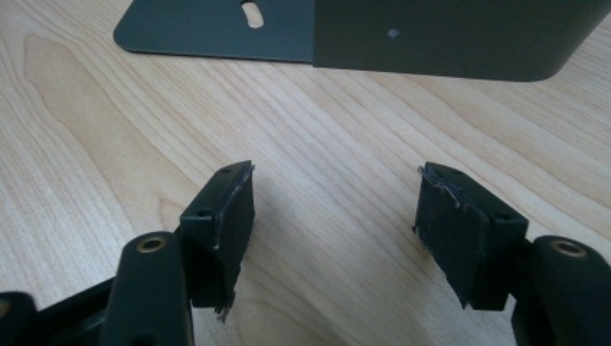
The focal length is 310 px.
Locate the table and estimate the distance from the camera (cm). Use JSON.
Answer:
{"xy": [108, 144], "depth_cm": 12.4}

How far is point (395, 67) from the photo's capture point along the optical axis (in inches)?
5.56

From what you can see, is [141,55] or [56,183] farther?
[141,55]

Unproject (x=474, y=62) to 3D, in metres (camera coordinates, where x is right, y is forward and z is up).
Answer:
(0.074, 0.136, 0.048)

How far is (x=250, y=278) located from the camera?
0.098 metres

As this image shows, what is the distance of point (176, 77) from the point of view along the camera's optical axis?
14.3cm

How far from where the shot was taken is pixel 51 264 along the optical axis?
101 mm

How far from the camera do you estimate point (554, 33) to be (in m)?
0.123

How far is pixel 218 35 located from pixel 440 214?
0.135 metres

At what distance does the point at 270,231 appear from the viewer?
10.6 centimetres

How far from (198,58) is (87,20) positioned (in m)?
0.071

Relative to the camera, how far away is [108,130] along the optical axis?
0.128 meters

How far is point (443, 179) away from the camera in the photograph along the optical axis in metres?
0.076

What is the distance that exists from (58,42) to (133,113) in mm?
68

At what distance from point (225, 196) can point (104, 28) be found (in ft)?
0.477

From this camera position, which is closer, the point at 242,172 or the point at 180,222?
the point at 180,222

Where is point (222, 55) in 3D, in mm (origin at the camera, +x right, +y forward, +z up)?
(-39, 148, 55)
